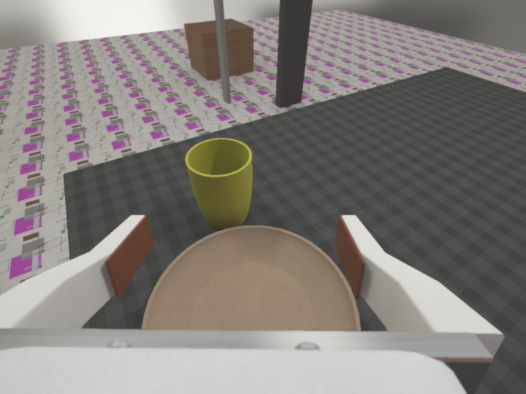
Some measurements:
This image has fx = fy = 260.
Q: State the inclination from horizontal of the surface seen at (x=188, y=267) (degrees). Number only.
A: 31
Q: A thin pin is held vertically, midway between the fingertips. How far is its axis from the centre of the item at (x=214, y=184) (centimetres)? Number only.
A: 13.4
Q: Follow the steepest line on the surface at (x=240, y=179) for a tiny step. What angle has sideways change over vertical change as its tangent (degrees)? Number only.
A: 0
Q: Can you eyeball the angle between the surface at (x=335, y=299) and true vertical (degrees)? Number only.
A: 60
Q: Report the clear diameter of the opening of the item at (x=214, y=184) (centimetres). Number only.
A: 5.5
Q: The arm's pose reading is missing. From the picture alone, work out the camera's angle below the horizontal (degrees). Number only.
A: 44
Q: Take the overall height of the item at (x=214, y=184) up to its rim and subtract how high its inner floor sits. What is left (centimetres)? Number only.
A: 7.0
